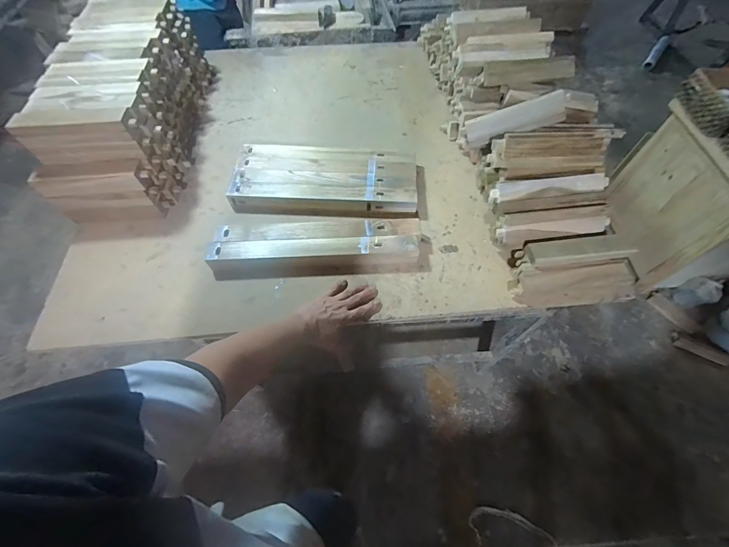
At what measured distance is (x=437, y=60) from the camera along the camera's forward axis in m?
1.052

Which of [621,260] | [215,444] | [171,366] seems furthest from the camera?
[215,444]

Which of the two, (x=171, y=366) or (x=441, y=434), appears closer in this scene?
(x=171, y=366)

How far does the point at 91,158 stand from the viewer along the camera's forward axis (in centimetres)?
71.1

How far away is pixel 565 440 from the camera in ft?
4.116

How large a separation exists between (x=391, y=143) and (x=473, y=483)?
1214mm

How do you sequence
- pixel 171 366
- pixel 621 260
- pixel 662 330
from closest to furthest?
pixel 171 366
pixel 621 260
pixel 662 330

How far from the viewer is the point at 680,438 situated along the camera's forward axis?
1273 mm

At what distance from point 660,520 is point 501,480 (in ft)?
1.805

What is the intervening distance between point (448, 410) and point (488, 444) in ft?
0.635

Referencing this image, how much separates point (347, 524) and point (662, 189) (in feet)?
6.034

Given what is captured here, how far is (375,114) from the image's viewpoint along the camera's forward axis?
0.993m

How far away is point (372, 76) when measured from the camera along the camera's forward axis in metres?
1.079

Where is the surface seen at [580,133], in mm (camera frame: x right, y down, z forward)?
(495, -322, 759)

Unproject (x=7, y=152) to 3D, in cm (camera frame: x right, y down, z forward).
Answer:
(-204.1, -69.4, 189.4)

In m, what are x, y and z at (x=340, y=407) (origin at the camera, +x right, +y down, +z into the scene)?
(-0.089, 0.507, 1.250)

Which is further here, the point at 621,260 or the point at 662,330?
the point at 662,330

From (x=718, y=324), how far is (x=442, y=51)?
167.4 centimetres

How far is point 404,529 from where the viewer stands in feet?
3.784

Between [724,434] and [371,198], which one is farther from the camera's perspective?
[724,434]

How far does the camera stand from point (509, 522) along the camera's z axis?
1137 millimetres

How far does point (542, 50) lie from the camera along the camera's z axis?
804mm

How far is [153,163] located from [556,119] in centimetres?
91.0
